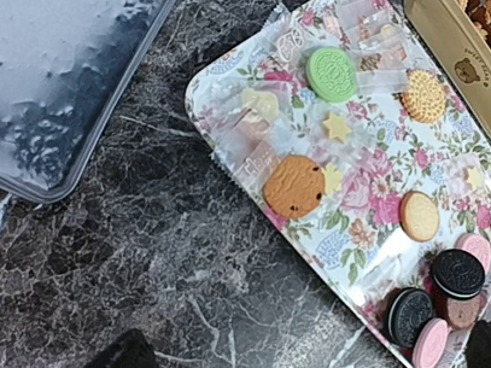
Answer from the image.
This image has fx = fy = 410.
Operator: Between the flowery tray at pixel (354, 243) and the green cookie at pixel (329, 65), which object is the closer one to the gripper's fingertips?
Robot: The flowery tray.
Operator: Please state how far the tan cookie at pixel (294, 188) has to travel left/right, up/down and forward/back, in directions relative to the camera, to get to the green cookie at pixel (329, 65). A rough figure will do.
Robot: Right 25 millimetres, then up 87 millimetres, then forward 42 millimetres.
